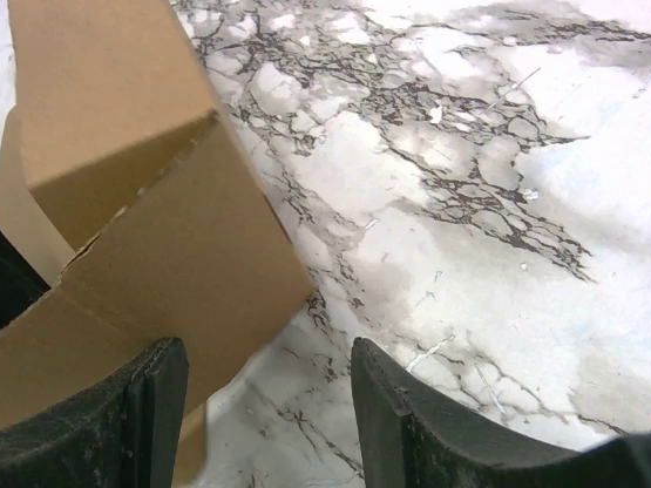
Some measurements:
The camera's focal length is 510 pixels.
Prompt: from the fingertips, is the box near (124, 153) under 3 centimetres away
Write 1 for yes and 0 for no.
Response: 0

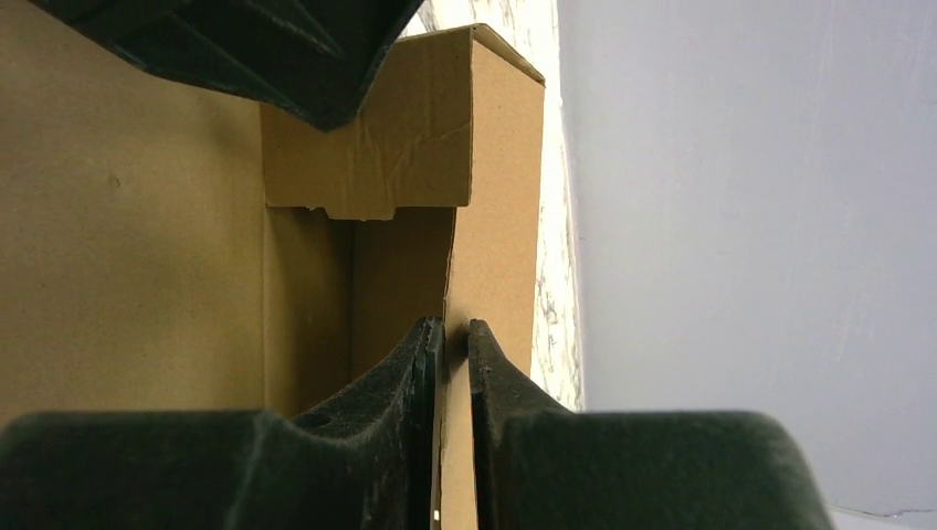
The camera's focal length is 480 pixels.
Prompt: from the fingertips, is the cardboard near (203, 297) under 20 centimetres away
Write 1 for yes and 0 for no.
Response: 1

